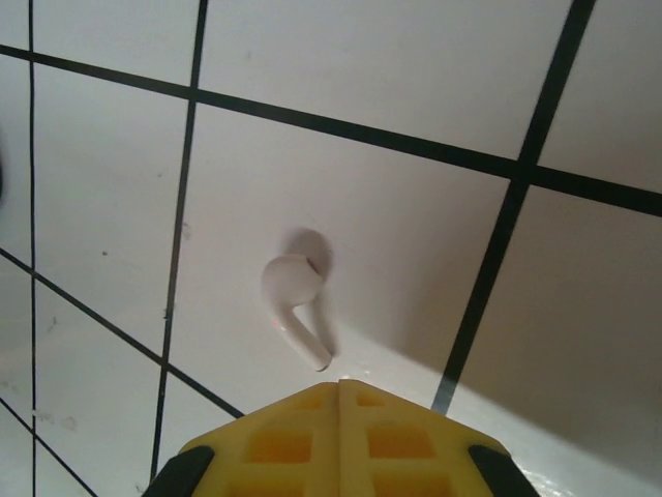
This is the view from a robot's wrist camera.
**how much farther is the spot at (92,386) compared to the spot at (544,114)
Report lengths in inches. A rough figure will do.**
4 in

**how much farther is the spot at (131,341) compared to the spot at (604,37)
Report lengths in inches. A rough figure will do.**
4 in

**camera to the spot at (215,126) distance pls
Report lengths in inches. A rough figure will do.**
5 in

